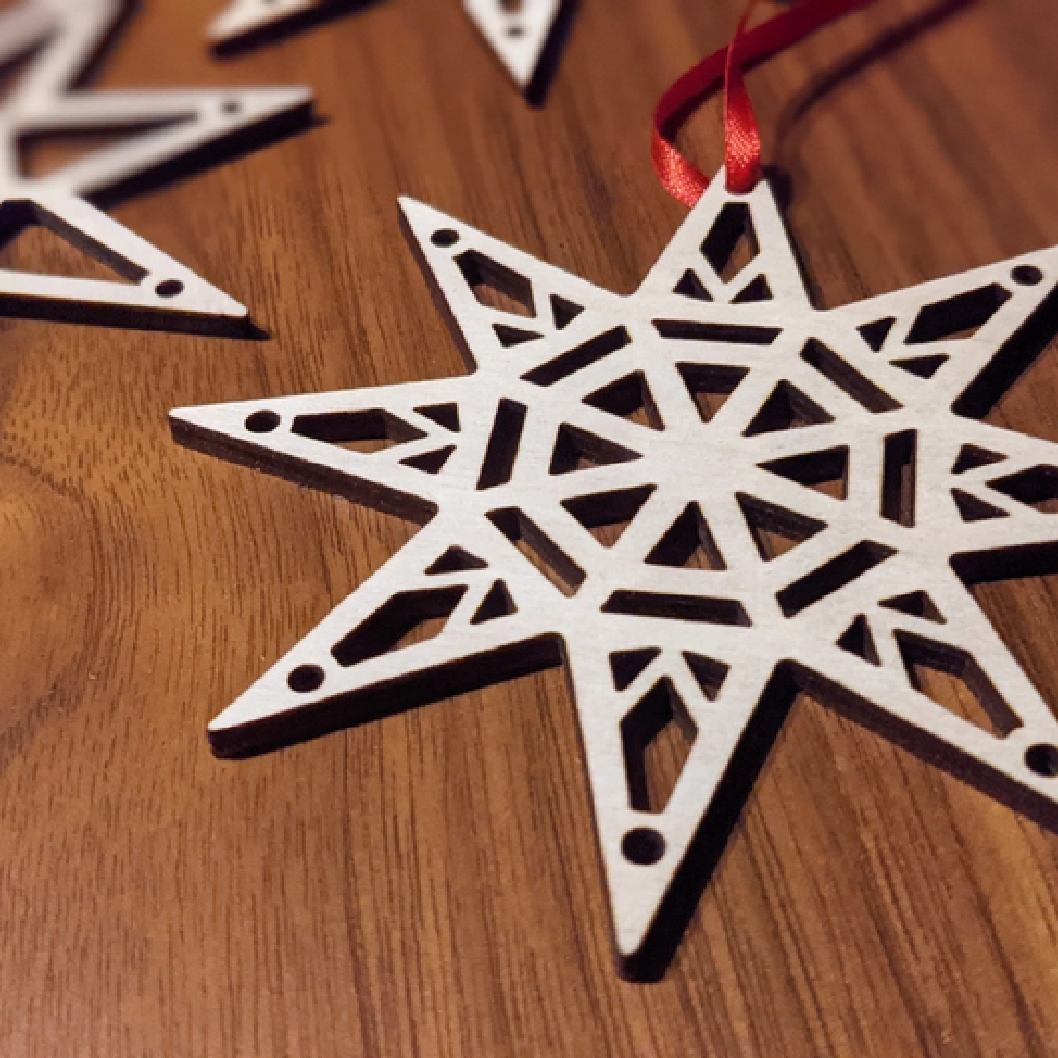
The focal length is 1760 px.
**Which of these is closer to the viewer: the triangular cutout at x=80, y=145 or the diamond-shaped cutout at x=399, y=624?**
The diamond-shaped cutout.

